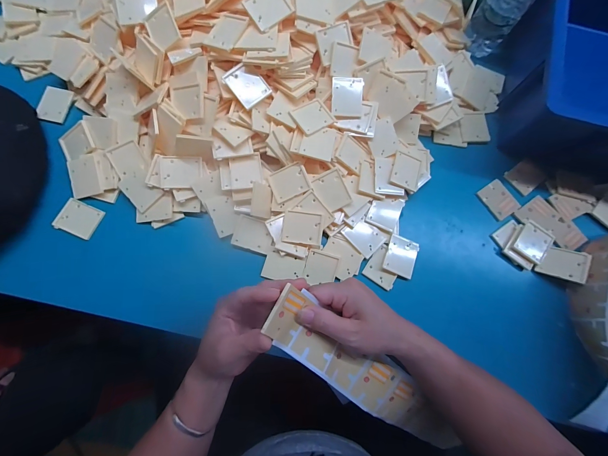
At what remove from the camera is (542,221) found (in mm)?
378

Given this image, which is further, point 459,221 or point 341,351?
point 459,221

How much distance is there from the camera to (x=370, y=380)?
296 millimetres

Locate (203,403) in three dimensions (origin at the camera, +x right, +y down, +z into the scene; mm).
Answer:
(-110, 192, 299)

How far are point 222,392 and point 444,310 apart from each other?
298 mm

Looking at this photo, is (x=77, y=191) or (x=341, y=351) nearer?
(x=341, y=351)

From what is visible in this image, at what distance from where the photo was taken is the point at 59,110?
392 millimetres

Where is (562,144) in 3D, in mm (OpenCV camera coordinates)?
(349, -113, 370)

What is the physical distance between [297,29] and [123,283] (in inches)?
15.26

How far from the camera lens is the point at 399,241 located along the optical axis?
369mm

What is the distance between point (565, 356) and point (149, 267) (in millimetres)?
548

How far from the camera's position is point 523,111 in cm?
36.7

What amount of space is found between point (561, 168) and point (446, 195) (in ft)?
0.55

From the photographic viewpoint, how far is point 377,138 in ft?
1.24

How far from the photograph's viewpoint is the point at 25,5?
42.7 centimetres

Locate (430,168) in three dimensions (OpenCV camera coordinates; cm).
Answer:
(18.3, -8.6, 39.8)

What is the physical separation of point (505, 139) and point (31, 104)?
68.4cm

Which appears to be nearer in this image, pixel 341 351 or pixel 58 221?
pixel 341 351

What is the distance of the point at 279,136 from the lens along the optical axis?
1.154 ft

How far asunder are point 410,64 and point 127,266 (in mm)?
470

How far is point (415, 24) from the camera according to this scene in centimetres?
41.4
